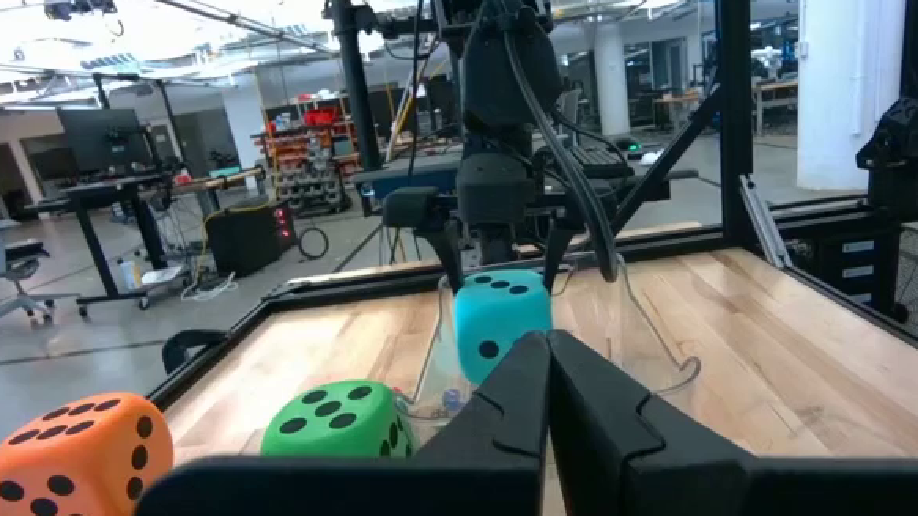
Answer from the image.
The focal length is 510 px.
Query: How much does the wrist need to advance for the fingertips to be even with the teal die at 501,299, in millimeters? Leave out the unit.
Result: 279
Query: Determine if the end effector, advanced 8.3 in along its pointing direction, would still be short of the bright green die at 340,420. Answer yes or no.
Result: no
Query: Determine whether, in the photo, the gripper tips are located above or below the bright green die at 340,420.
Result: above
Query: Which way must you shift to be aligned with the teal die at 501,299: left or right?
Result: left
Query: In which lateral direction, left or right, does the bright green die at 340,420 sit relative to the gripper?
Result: left
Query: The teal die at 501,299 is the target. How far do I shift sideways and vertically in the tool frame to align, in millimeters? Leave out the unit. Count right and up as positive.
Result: [-10, -116]
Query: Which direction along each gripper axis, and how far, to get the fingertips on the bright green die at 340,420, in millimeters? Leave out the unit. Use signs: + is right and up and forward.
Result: [-111, -148, 167]
